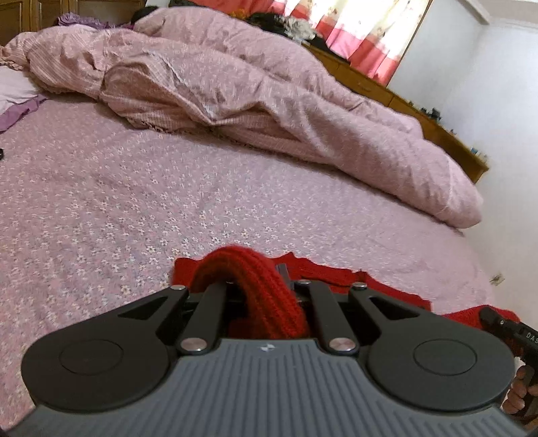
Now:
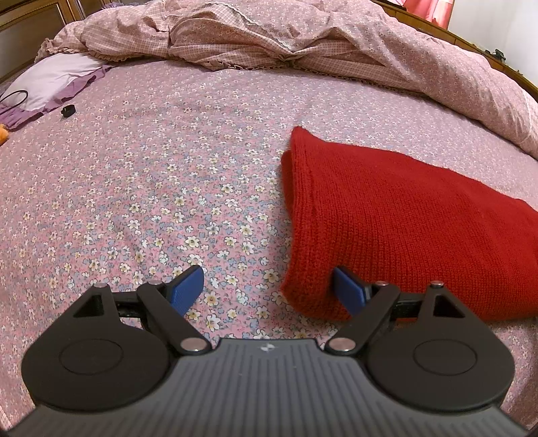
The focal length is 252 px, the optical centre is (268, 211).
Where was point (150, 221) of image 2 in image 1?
[64, 315]
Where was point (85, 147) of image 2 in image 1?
[9, 210]
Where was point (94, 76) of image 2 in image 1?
[28, 110]
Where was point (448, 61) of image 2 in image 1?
[371, 139]
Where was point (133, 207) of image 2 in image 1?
[50, 299]
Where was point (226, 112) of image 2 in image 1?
[135, 192]
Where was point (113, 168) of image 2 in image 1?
[32, 248]
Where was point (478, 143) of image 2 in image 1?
[386, 223]
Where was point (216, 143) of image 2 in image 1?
[120, 234]
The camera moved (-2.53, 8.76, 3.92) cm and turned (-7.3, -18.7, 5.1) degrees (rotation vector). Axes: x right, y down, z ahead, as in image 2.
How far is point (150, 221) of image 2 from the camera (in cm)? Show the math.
Match in image 1: (64, 315)
Lens distortion: too large to triangulate
Depth ~ 21.1 cm
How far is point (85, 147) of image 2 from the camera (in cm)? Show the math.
Match in image 1: (9, 210)
Lens distortion: too large to triangulate
Depth ~ 28.1 cm
